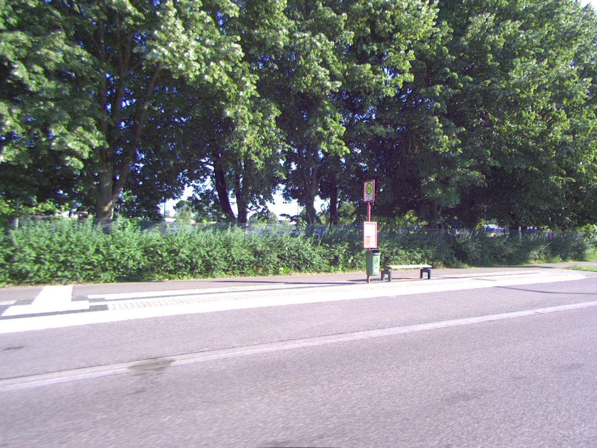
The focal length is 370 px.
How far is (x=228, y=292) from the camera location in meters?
8.25

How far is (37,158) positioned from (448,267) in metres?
16.0

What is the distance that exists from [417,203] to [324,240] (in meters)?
9.02

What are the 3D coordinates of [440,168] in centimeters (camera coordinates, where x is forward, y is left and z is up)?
(1520, -591, 220)

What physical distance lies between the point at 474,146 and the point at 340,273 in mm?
8238

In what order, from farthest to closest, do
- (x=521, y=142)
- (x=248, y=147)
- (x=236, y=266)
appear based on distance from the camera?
(x=521, y=142) → (x=236, y=266) → (x=248, y=147)

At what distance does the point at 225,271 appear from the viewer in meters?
12.2

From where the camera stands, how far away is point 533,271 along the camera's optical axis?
14174mm

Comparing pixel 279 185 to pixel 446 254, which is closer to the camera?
pixel 446 254

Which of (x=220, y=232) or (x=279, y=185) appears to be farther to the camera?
(x=279, y=185)

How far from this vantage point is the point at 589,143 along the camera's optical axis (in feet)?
55.3

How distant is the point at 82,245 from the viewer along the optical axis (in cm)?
1028

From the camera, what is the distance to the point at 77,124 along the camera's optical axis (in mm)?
9237

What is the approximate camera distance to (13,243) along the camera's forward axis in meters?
9.33

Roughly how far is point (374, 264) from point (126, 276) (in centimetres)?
717

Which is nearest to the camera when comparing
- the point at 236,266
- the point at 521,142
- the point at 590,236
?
the point at 236,266

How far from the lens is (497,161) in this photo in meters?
15.9

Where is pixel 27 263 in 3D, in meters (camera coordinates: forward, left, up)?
(9.58, 6.99, -0.97)

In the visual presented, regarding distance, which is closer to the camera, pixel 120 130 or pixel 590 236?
pixel 120 130

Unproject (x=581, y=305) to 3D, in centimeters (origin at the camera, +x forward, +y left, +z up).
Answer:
(868, -677, -187)

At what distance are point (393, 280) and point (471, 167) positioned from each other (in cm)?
898

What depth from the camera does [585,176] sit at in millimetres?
16672

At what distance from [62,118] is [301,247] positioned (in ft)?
26.5
